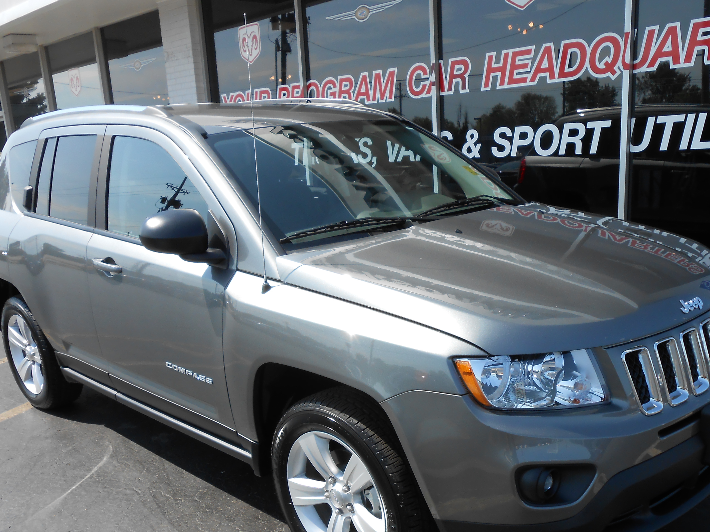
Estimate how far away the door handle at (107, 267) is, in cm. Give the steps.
Endpoints: (93, 258), (121, 273)
Real size ≈ 13.4 cm
Apparent size = √((121 - 93)² + (273 - 258)²) = 32 px
Focal length ≈ 710 px
Depth = focal length × real size / apparent size = 710 × 13.4 / 32 = 297.3 cm
